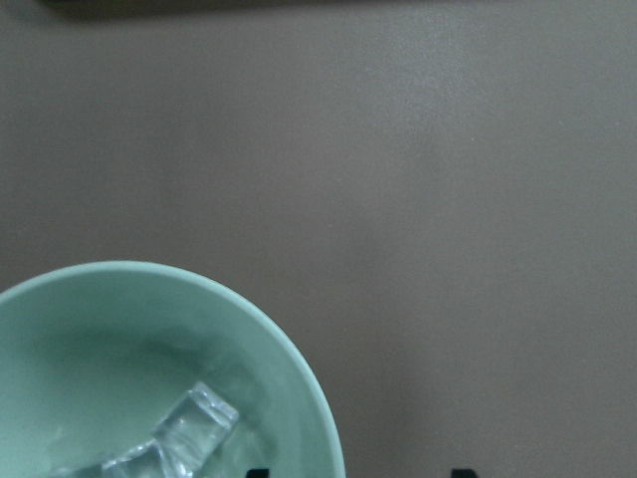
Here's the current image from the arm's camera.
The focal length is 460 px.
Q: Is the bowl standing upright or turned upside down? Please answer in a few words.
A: Standing upright
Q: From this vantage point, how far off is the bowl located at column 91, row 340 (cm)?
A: 17.1
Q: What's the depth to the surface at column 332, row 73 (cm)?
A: 21.7
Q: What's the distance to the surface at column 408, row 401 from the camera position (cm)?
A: 18.9
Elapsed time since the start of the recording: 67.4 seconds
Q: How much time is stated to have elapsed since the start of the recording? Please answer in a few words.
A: 67.4 seconds
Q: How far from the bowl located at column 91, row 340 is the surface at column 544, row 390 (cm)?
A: 18.1
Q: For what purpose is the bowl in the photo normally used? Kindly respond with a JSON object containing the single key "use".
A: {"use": "holding or serving food"}
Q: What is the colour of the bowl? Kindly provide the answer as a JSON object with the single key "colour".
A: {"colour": "light green"}
